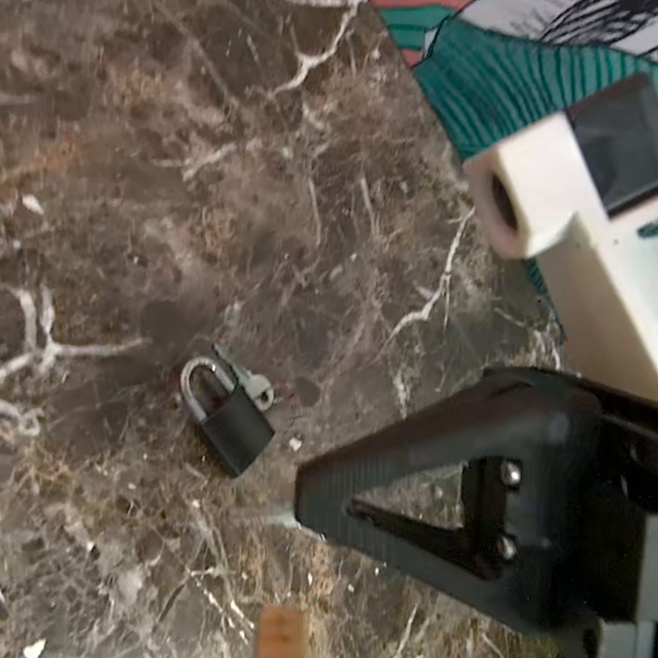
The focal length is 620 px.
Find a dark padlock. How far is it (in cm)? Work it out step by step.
Pixel: (233, 423)
Edge pixels: (186, 365), (257, 458)
Size in pixels = √((257 - 186)² + (458 - 365)²) = 117 px
True size ≈ 5.2 cm
Depth = focal length · true size / size in pixels = 620 · 5.2 / 117 = 27.6 cm
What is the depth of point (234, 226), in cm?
33.0
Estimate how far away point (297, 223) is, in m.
0.363
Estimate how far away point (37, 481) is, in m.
0.230
